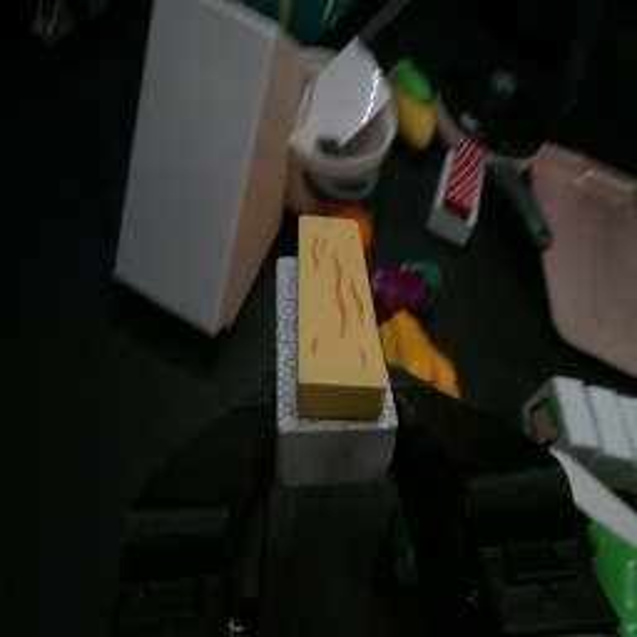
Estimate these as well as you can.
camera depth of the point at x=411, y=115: 346 mm
